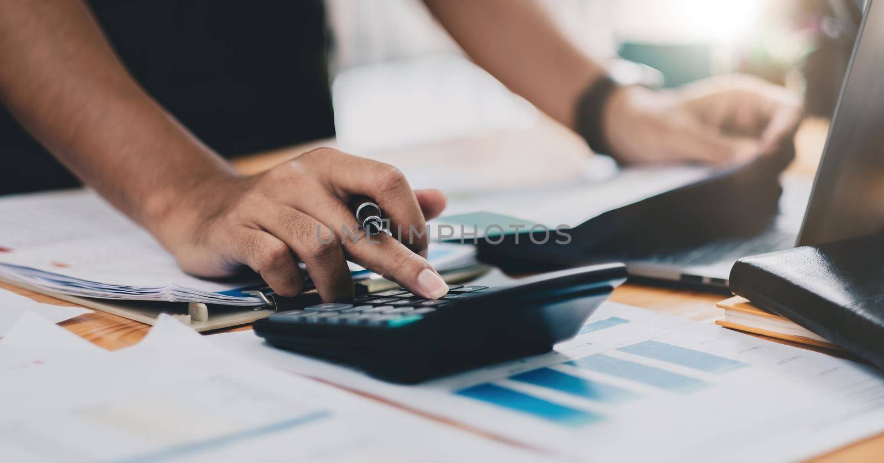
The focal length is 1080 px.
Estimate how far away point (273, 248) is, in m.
0.631
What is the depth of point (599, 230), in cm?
71.1
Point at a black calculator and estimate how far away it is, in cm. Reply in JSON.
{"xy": [446, 324], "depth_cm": 50.8}
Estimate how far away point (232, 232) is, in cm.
65.8
